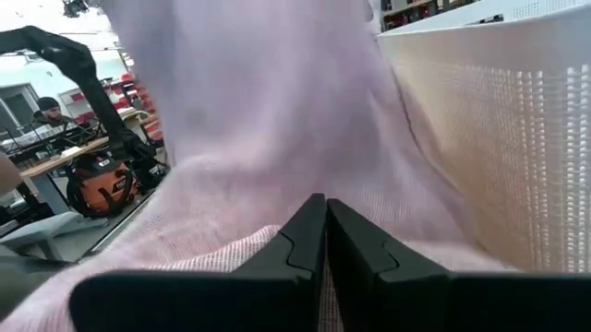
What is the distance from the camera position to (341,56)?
166 mm

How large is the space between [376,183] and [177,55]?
126 millimetres

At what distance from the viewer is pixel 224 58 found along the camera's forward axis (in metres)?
0.163

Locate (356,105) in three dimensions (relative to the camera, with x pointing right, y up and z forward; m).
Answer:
(0.033, 0.034, 0.162)

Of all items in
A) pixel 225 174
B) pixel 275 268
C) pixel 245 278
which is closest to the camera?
pixel 245 278

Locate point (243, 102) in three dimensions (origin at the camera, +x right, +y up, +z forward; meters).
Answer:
(-0.029, 0.035, 0.162)

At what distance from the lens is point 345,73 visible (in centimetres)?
16.5

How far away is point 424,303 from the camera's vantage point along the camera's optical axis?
4.0 cm

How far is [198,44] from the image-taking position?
160 millimetres

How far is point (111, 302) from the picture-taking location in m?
0.034

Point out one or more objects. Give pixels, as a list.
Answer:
- pink cloth [222, 249]

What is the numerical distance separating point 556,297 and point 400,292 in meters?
0.019

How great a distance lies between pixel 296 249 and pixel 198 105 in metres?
0.122

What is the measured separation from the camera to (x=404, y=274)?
5.7 centimetres

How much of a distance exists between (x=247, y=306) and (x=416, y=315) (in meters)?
0.025

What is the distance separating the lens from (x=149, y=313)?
0.114ft

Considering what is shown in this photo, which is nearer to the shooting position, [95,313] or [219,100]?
[95,313]

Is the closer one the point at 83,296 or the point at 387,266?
the point at 83,296
